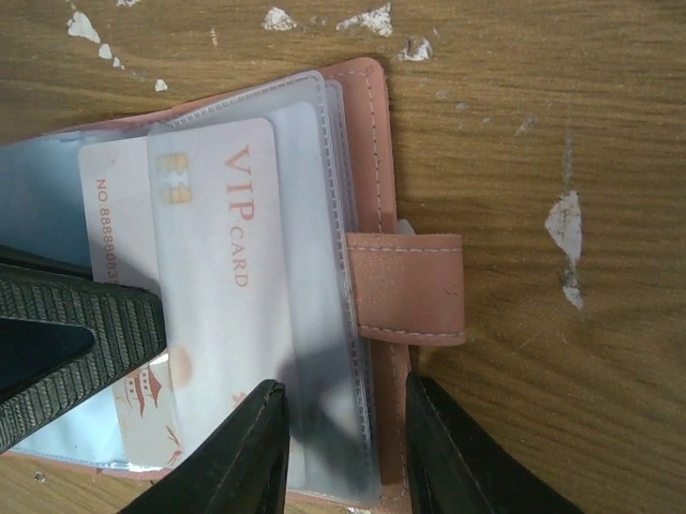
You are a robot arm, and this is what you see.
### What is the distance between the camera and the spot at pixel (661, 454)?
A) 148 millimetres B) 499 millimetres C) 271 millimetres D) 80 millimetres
D)

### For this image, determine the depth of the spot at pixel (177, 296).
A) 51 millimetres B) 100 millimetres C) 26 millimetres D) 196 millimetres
B)

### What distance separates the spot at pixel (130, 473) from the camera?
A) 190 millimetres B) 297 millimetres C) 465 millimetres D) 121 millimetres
D)

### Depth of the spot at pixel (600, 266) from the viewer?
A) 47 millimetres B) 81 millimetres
B)

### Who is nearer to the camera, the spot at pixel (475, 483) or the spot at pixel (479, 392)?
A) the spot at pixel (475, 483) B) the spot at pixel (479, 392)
A)

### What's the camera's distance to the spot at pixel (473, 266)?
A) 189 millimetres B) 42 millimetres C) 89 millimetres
C)

